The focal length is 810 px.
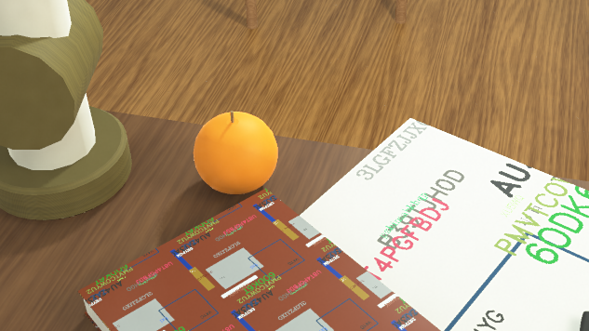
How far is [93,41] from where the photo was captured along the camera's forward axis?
25.35 inches

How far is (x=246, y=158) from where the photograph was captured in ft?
2.086

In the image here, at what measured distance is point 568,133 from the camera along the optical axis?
67.41 inches

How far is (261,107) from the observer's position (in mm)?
1819

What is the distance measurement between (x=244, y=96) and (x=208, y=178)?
121.8 cm

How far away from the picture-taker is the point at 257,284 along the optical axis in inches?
22.29

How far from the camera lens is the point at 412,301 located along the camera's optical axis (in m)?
0.582

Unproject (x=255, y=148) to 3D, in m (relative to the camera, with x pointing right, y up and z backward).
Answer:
(-0.031, 0.014, -0.639)

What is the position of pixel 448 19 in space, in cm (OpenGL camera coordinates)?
(39.4, 37.2, -209.0)

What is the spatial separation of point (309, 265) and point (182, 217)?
13.2 centimetres

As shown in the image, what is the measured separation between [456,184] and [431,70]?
1271 millimetres

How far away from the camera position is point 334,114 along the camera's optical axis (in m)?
1.788

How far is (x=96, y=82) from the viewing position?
1.918 m

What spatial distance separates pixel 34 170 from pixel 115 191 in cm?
6.7

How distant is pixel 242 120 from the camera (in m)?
0.650

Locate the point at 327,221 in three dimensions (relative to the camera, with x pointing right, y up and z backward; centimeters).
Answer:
(2.6, -4.5, -64.8)

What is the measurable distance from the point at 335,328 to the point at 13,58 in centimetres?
29.2
